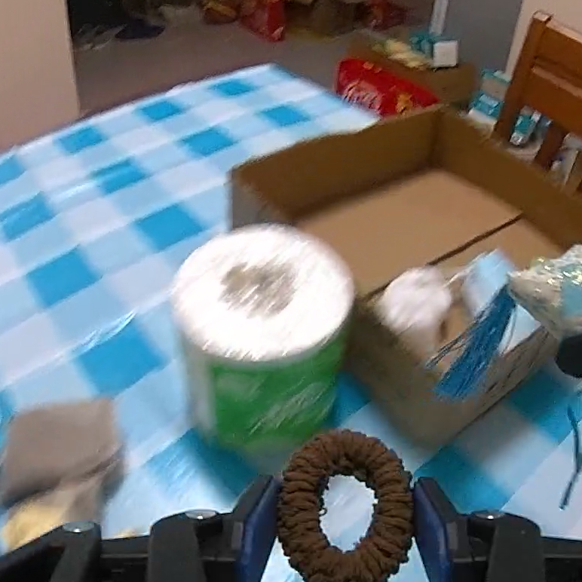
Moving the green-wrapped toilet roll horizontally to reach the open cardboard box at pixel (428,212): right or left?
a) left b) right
b)
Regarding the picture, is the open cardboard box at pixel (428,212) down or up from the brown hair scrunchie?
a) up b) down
a)
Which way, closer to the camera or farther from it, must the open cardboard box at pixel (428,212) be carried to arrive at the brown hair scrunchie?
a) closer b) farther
a)
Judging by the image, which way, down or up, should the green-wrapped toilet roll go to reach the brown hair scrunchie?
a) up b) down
b)
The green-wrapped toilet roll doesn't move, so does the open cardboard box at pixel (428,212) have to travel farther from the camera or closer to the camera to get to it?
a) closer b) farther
a)
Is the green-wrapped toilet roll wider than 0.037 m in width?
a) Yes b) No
a)
